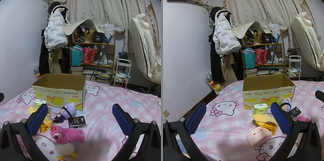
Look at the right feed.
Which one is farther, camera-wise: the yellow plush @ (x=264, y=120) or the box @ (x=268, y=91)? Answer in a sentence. Of the yellow plush @ (x=264, y=120) and the box @ (x=268, y=91), the one sitting further away is the box.
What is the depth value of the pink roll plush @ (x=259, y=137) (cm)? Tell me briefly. The depth of the pink roll plush @ (x=259, y=137) is 18.4 centimetres.
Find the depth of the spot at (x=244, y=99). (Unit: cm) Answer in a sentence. From the viewpoint of this photo, the spot at (x=244, y=99) is 33.1 centimetres away.
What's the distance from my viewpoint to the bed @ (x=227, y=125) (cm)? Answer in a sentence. The camera sees the bed @ (x=227, y=125) at a depth of 28.4 centimetres.
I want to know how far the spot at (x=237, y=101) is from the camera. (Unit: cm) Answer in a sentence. The spot at (x=237, y=101) has a depth from the camera of 43.5 centimetres.
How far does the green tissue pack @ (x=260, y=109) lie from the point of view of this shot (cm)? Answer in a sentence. The z-distance from the camera to the green tissue pack @ (x=260, y=109) is 27.1 centimetres.
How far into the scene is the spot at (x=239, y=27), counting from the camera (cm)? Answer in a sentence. The photo places the spot at (x=239, y=27) at a depth of 101.3 centimetres.
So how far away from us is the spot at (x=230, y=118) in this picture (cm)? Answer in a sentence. Seen from the camera, the spot at (x=230, y=118) lies at a depth of 31.8 centimetres.
